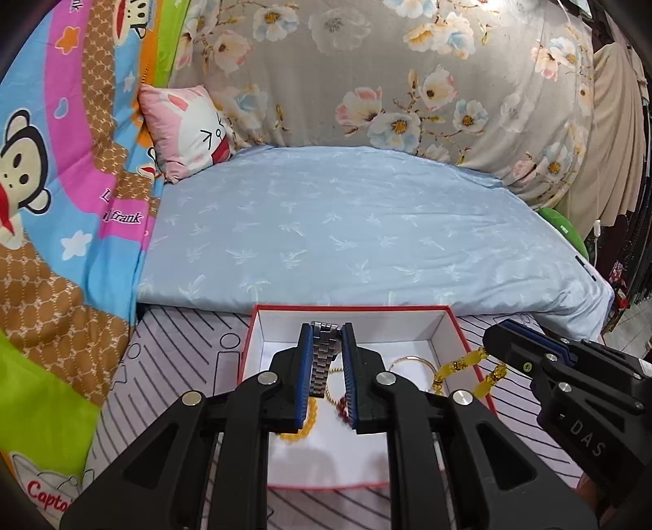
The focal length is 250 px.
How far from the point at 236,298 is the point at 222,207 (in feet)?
0.903

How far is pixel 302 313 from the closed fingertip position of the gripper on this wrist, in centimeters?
14.0

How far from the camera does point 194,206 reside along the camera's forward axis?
50.0 cm

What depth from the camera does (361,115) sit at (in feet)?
2.776

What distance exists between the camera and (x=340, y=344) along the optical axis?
12.2 cm

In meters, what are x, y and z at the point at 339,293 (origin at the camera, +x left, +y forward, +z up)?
(-0.017, 0.327, -0.037)

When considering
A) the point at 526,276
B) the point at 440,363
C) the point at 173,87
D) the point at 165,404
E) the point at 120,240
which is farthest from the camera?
the point at 173,87

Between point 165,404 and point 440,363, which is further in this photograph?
point 440,363

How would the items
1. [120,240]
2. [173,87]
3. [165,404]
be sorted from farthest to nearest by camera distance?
[173,87] → [120,240] → [165,404]

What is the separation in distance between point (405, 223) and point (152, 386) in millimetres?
525

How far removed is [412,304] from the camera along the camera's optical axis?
31.3 cm

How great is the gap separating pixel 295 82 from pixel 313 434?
999mm

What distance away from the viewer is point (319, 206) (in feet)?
1.748

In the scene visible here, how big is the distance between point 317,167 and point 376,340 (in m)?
0.629

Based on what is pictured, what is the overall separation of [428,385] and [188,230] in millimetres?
461

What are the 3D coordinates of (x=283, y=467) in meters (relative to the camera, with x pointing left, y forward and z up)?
(0.040, 0.174, -0.187)

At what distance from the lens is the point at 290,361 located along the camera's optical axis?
9.2 centimetres

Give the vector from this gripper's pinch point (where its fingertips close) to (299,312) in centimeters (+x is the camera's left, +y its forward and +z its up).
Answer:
(2.9, 13.5, -1.6)

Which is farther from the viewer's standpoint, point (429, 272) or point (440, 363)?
point (429, 272)

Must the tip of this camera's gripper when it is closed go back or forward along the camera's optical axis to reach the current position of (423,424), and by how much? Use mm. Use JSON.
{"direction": "back", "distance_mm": 75}

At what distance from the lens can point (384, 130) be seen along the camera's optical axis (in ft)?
2.930

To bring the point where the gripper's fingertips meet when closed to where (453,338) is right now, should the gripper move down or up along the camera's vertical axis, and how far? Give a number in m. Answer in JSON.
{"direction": "down", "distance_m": 0.052}

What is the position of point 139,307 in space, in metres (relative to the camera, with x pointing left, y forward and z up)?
(0.285, 0.302, -0.065)

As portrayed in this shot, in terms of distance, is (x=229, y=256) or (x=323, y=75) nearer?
(x=229, y=256)

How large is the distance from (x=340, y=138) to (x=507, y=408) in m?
1.005

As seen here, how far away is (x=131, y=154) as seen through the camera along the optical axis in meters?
0.461

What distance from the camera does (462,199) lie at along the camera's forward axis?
2.303ft
